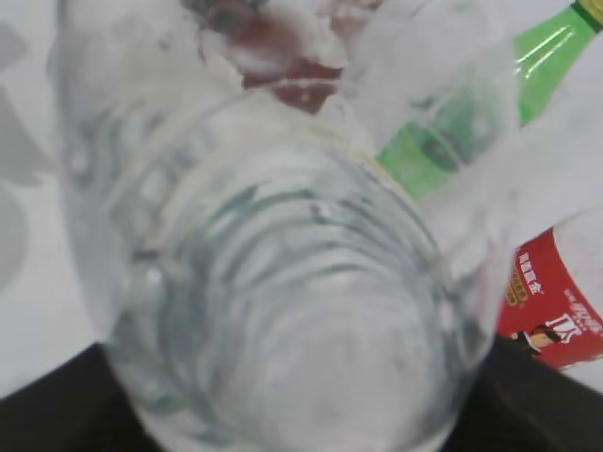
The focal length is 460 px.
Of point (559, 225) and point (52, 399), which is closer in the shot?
point (52, 399)

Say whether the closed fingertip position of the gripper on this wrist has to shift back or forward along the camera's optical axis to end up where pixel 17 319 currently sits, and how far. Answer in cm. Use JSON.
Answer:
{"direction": "forward", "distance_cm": 7.6}

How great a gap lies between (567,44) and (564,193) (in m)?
0.134

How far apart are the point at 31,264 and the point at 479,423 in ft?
0.680

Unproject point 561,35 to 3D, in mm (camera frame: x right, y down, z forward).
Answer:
(161, -109, 292)

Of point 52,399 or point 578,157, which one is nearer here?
point 52,399

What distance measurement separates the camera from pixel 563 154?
1.264 ft

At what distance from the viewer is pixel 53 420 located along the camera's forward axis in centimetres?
6.1

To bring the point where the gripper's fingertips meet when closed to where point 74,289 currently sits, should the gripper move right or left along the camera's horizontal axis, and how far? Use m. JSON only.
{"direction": "left", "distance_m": 0.105}

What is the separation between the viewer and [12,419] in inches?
2.42

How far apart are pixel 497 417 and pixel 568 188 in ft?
1.235

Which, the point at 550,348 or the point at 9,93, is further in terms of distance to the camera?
the point at 9,93

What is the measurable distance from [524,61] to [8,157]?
0.305 m

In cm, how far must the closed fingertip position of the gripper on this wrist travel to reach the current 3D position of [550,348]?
14.7

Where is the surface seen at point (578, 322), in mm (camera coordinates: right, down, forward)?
(117, 48, 198)

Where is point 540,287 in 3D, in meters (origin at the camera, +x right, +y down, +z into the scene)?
(0.105, 0.035, 0.206)

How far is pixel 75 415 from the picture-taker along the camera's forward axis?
2.45 inches

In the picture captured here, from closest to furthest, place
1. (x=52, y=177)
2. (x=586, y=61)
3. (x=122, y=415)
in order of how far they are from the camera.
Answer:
(x=122, y=415) < (x=52, y=177) < (x=586, y=61)

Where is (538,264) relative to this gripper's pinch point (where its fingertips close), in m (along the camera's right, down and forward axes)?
(0.107, 0.000, 0.089)

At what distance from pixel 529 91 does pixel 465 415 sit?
0.284 m

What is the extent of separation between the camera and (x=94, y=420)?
0.061m

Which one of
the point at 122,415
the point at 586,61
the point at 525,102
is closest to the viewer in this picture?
the point at 122,415

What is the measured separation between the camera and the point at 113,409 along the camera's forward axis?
0.064 metres

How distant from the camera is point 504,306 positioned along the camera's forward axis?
21.7 centimetres

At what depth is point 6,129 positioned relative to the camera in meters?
0.240

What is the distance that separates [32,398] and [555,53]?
0.328 m

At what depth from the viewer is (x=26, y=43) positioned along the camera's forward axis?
0.908 ft
